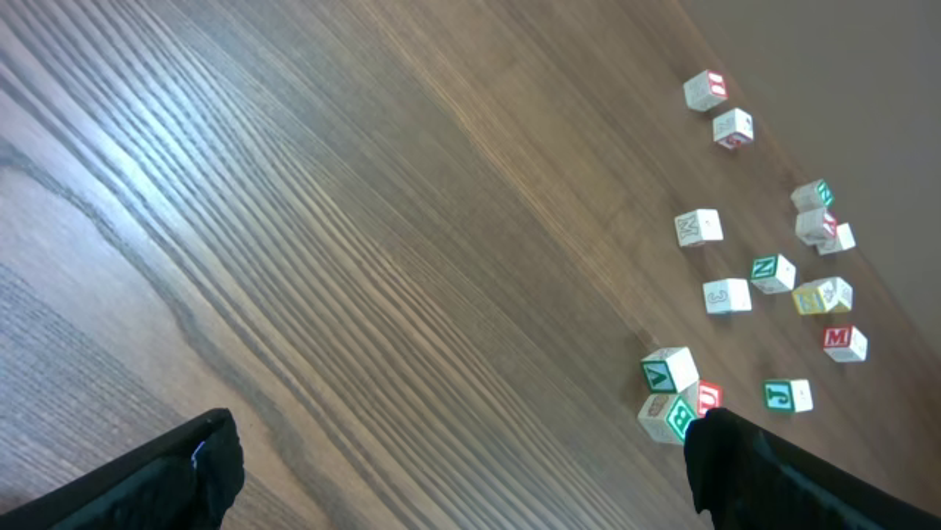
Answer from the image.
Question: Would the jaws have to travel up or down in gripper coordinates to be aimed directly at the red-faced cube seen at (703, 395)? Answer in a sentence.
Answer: Move the gripper down.

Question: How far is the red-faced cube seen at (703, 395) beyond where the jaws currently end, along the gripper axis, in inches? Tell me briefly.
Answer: Around 9.4 inches forward.

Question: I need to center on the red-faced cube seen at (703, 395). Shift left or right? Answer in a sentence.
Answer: The answer is right.

